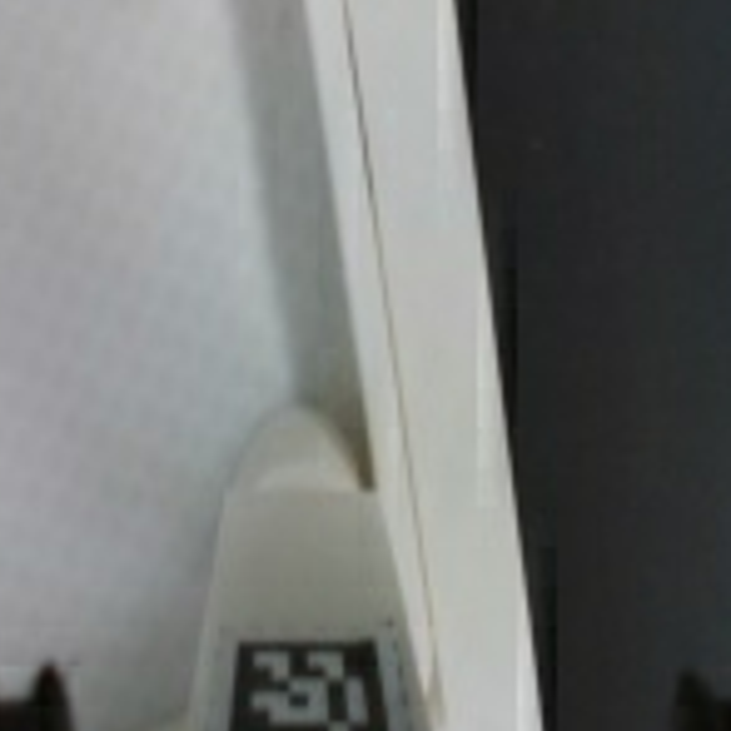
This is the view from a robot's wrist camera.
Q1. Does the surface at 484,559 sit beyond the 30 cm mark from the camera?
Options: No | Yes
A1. No

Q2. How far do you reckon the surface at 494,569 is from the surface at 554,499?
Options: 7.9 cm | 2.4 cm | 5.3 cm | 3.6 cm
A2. 3.6 cm

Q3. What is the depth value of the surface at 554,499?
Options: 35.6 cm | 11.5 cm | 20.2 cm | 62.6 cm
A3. 20.2 cm

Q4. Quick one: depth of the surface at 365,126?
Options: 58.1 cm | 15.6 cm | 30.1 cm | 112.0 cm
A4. 15.6 cm

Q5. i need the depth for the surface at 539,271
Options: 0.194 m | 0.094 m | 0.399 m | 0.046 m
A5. 0.194 m

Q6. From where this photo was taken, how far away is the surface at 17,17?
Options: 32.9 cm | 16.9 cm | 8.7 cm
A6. 16.9 cm

